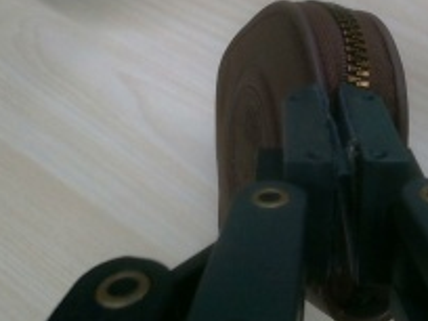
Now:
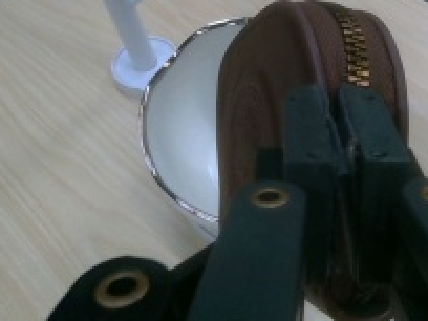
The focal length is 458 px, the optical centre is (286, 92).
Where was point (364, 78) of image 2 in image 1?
moved
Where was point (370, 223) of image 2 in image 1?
on the gripper
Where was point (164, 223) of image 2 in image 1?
out of view
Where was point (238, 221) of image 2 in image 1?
on the gripper
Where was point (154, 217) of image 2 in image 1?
out of view
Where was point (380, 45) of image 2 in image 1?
on the gripper
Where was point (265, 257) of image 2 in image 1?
on the gripper
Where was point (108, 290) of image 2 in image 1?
on the gripper
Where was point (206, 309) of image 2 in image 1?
on the gripper
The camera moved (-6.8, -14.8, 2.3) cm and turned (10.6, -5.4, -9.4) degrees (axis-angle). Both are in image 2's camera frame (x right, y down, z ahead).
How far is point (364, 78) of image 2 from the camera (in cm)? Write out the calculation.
In image 1: it moved, so can't triangulate
Depth by eye ≈ 12.6 cm
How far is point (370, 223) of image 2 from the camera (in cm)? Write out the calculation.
In image 1: it moves with the camera, so can't triangulate
Depth by eye ≈ 7.9 cm
